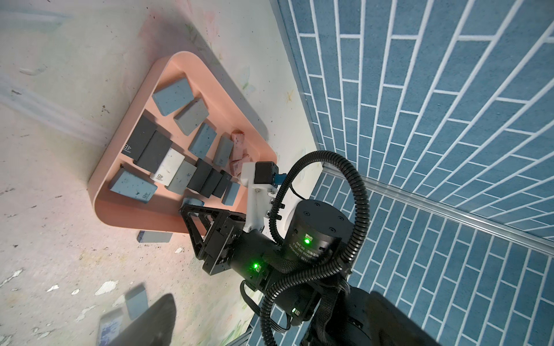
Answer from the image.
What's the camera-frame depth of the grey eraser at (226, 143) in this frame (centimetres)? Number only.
31.8
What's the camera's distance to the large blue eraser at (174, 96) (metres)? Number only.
0.229
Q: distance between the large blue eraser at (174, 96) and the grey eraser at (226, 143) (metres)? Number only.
0.104
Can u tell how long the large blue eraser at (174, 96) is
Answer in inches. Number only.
1.8
